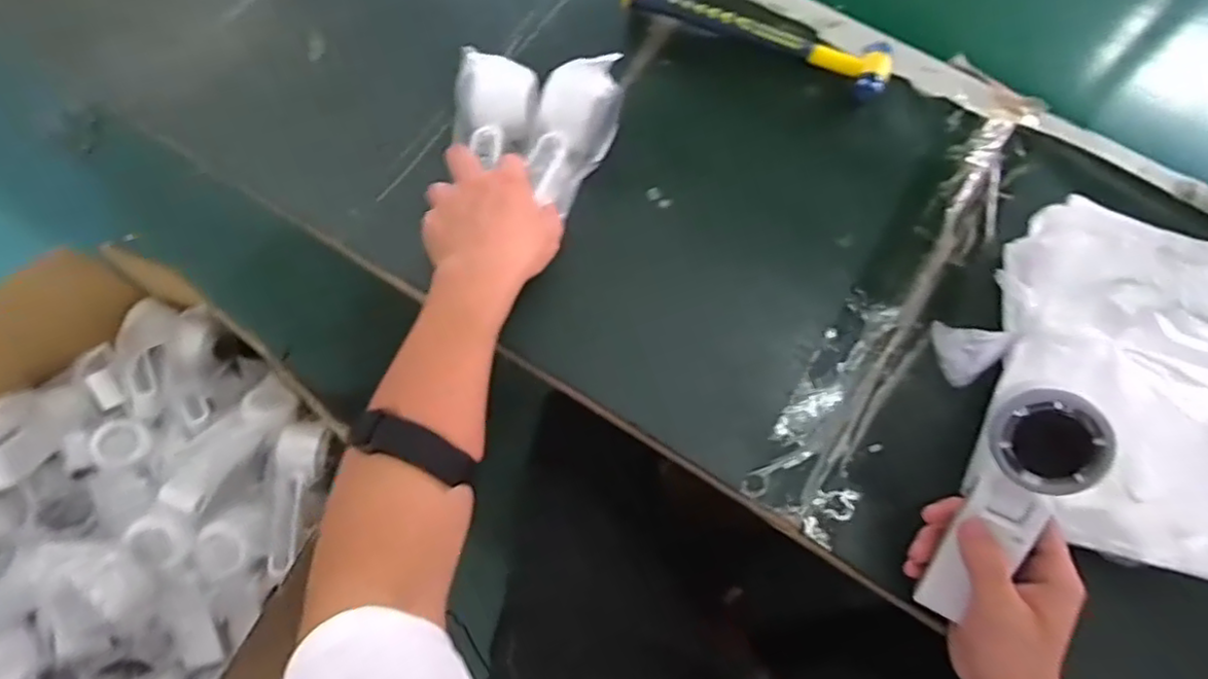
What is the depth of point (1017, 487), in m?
0.384
